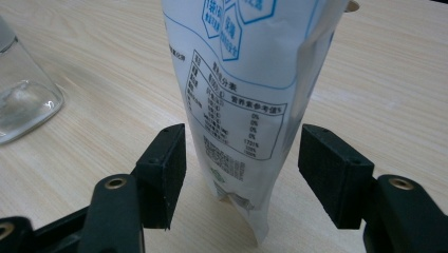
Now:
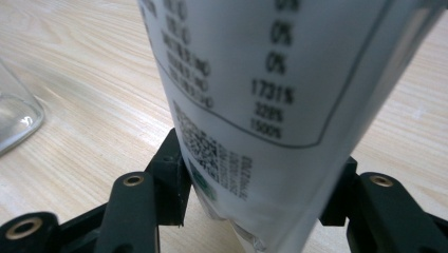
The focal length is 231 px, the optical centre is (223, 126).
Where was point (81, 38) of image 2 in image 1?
[95, 33]
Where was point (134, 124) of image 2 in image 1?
[137, 109]
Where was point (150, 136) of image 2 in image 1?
[149, 119]
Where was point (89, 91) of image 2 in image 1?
[100, 80]
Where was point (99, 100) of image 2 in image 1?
[109, 88]
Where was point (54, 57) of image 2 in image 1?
[71, 50]
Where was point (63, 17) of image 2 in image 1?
[80, 13]
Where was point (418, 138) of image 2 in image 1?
[386, 127]
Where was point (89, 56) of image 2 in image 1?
[101, 49]
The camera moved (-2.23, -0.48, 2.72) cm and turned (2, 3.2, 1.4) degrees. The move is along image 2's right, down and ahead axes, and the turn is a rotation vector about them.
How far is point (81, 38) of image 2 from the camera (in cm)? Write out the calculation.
Match in image 1: (95, 33)
Lens distortion: small
With the camera's turn undone = (95, 33) rotated by (-2, -3.2, -1.4) degrees = (77, 43)
Disparity in y = 43 - 38 = 5 px, too small to triangulate
Depth: about 26.3 cm
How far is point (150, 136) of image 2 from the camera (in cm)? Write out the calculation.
Match in image 1: (149, 119)
Lens distortion: small
With the camera's turn undone = (149, 119) rotated by (-2, -3.2, -1.4) degrees = (134, 129)
Disparity in x = 134 - 150 = -16 px
Pixels from centre = 134 - 223 = -89 px
Depth = (focal length * move right - pixels from centre * move ahead) / disparity = (231 * (-2.23) - (-89) * 2.72) / (-16) = (-515.13 - (-242.08)) / (-16) = -273.05 / (-16) = 17.1 cm
